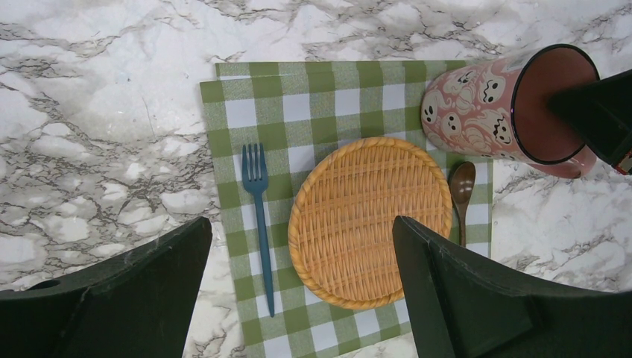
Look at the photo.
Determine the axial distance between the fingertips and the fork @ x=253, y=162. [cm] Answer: 12.2
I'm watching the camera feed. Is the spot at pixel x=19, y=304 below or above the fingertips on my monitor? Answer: below
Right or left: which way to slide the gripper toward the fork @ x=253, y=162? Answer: left
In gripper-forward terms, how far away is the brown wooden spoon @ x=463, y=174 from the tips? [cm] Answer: 14.9
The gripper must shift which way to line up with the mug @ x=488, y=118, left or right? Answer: right
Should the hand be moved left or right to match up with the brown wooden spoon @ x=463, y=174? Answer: right
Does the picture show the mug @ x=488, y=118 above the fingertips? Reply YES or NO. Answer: YES
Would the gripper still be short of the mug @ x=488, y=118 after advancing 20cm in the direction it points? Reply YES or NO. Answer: NO
